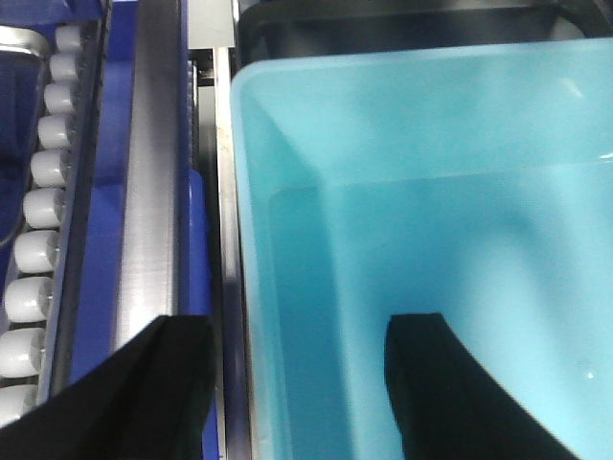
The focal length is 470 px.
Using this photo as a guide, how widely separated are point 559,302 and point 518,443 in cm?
22.5

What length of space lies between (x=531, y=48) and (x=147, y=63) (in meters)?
0.293

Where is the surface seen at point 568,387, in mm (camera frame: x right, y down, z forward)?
(138, 91, 239)

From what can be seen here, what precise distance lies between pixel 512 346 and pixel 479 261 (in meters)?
0.046

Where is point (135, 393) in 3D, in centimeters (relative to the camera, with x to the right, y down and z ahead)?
(-2.8, 3.3, 8.3)

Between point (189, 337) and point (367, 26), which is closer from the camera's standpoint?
point (189, 337)

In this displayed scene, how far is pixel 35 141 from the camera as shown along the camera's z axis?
0.389 metres

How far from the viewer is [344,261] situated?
25.5 cm

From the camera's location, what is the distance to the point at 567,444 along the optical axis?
24.0 centimetres

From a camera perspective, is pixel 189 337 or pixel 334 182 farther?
pixel 334 182

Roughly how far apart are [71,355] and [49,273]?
0.061m

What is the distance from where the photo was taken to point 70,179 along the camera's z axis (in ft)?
1.239

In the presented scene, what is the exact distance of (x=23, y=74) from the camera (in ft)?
1.476

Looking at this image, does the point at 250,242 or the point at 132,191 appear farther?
the point at 132,191

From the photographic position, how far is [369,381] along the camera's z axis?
24.7 centimetres

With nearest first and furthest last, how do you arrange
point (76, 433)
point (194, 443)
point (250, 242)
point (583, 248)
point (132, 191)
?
point (76, 433), point (194, 443), point (250, 242), point (583, 248), point (132, 191)

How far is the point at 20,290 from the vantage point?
32.2 centimetres

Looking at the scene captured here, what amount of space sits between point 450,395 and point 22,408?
11.52 inches

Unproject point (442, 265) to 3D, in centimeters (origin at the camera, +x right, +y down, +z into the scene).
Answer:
(7.9, 3.1, 25.3)

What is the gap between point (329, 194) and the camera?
25.8 centimetres

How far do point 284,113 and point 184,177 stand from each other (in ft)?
0.557

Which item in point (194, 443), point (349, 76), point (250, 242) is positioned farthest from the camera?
point (349, 76)

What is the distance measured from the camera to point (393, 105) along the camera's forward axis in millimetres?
204
